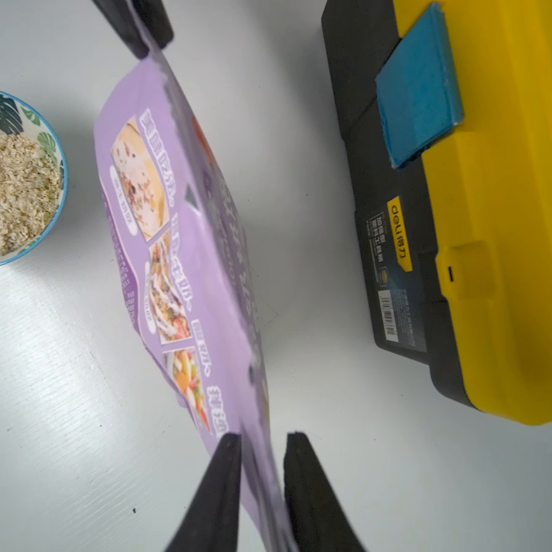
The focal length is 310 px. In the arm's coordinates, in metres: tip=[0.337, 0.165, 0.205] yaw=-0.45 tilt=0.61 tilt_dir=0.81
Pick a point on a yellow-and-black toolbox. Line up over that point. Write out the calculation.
Yellow-and-black toolbox: at (546, 190)
Going straight down, the gripper lands at: (264, 448)
Error right in the image ≈ 0.131 m
Error up in the image ≈ 0.090 m
Image right, in the arm's axes = (cos(yaw), sin(yaw)) = (cos(-0.45), sin(-0.45)) = (0.900, -0.435)
Image up, in the arm's axes = (-sin(yaw), cos(yaw)) = (0.435, 0.900)
Move = error right * image right + error up * image up = 0.131 * (0.900, -0.435) + 0.090 * (0.435, 0.900) = (0.157, 0.024) m
Goal = tip + move = (0.337, 0.165) + (0.157, 0.024) = (0.494, 0.189) m
Length of the move = sqrt(0.157^2 + 0.024^2) = 0.159 m
Lined up to begin with (within 0.02 m)? 0.159 >= 0.02, so no
